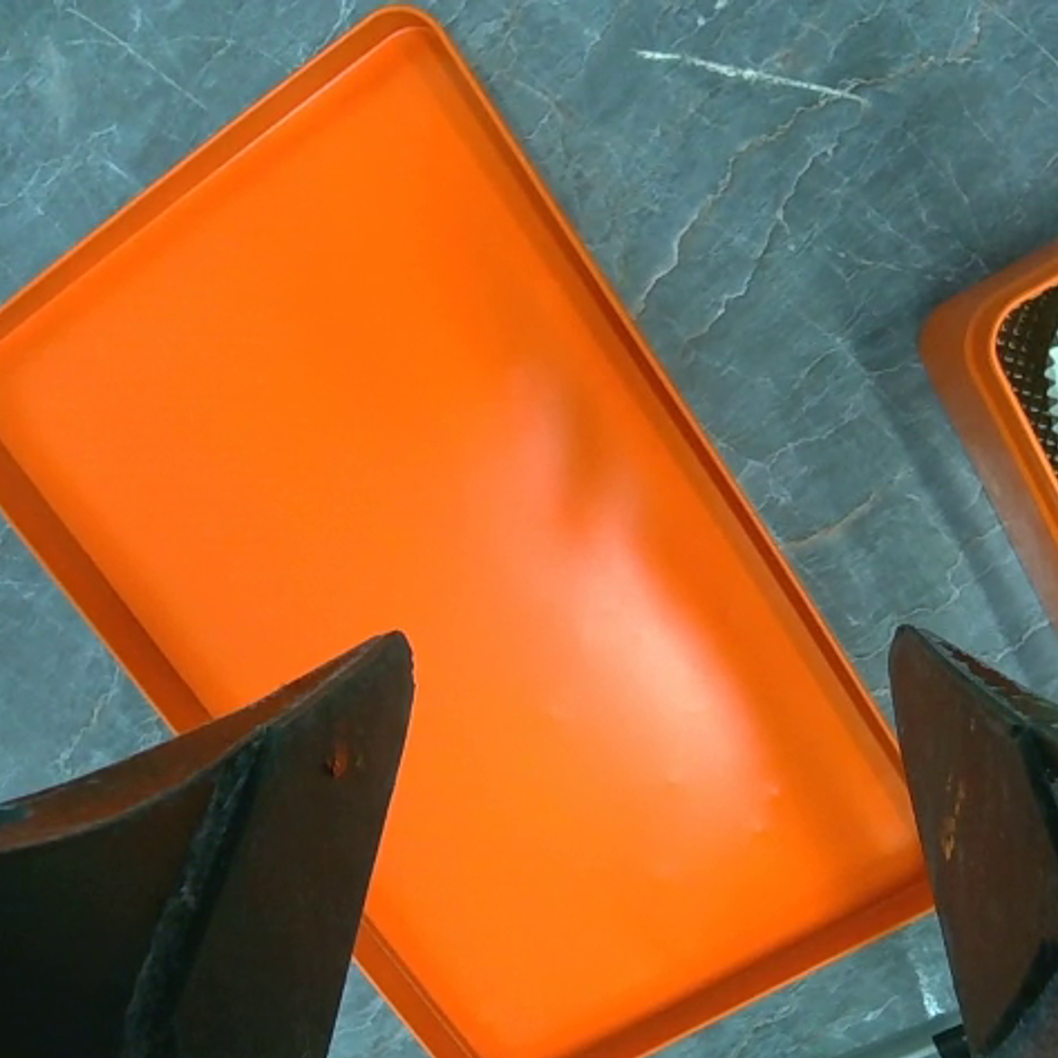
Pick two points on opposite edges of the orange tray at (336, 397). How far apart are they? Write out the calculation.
True span: about 32.8 cm
Opposite edges: (156, 186), (769, 987)
Span in pixels = sqrt((769 - 156)^2 + (987 - 186)^2) = 1009 px
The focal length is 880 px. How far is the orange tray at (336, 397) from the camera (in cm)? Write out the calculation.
Depth = focal length * true span / span in pixels = 880 * 32.8 / 1009 = 28.6 cm
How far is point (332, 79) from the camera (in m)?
0.256
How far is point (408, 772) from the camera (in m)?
0.303
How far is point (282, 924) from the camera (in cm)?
9.8
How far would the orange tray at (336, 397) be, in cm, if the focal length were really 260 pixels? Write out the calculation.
Depth = focal length * true span / span in pixels = 260 * 32.8 / 1009 = 8.5 cm
